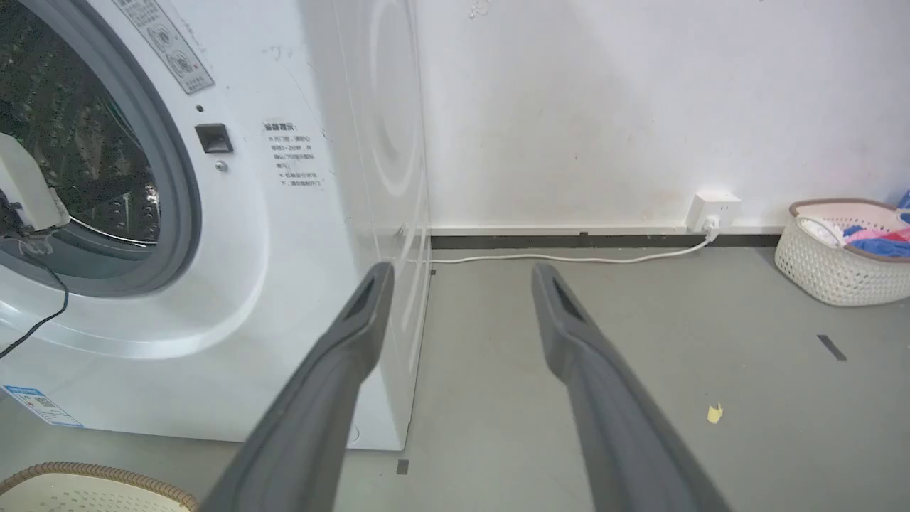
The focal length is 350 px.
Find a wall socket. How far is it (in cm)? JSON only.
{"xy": [715, 203], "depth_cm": 79.8}
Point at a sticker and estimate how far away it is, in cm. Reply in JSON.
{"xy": [156, 30], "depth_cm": 21.7}
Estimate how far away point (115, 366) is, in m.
0.414
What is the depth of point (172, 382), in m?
0.424
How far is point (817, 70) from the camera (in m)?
0.652
